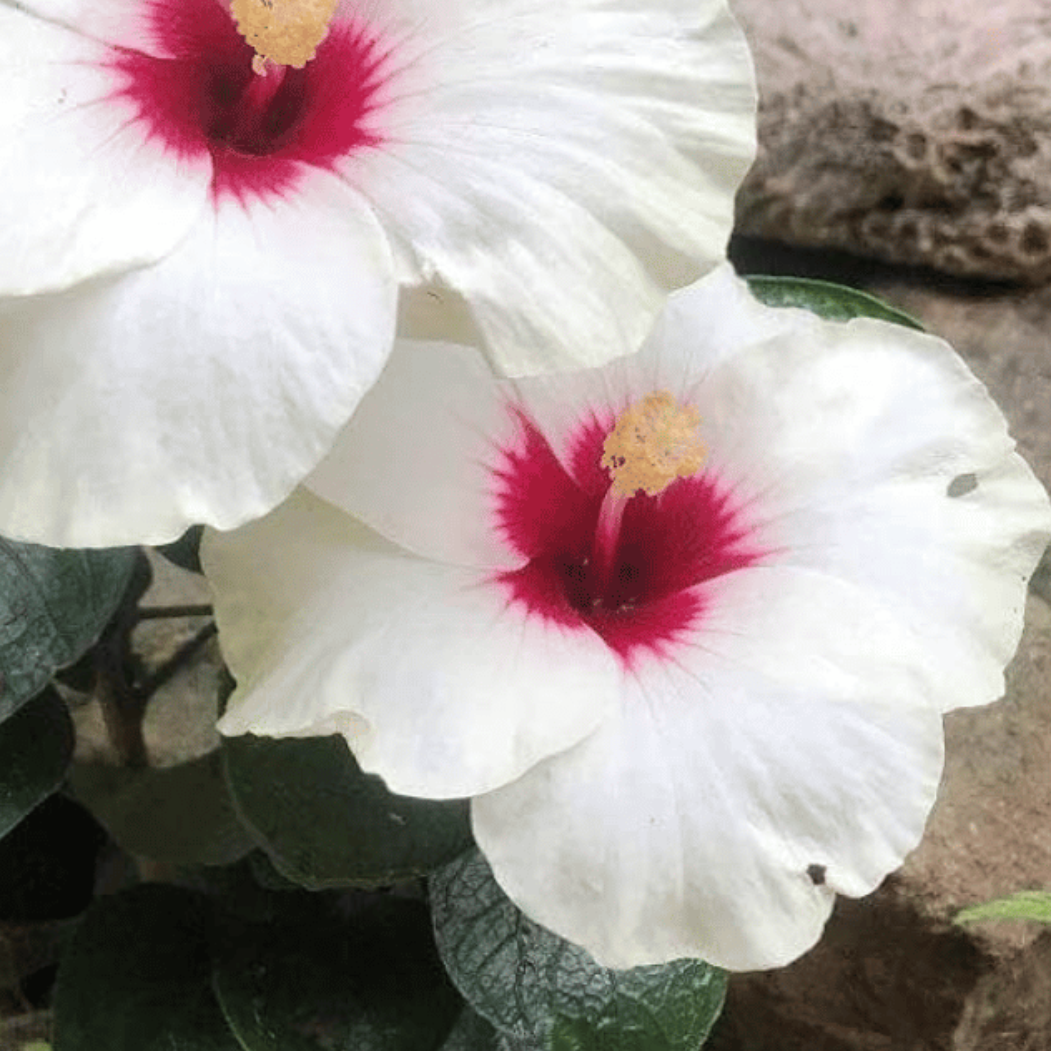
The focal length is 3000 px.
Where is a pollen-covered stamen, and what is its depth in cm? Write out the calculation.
Location: (642, 468)
Edge pixels: (592, 589), (675, 398)
Apparent size = √((675 - 592)² + (589 - 398)²) = 208 px
Actual size ≈ 2.8 cm
Distance from the camera = focal length × actual size / apparent size = 3000 × 2.8 / 208 = 40.4 cm
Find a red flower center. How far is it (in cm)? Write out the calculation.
Location: (243, 95)
Edge pixels: (115, 49), (375, 138)
Apparent size = √((375 - 115)² + (138 - 49)²) = 275 px
Actual size ≈ 3.6 cm
Distance from the camera = focal length × actual size / apparent size = 3000 × 3.6 / 275 = 39.3 cm
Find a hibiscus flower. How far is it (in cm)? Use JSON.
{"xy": [226, 78], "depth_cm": 40.5}
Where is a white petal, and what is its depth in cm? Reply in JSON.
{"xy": [145, 375], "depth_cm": 36.2}
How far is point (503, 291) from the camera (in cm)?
37.1
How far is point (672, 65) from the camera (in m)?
0.376
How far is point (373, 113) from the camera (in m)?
0.391
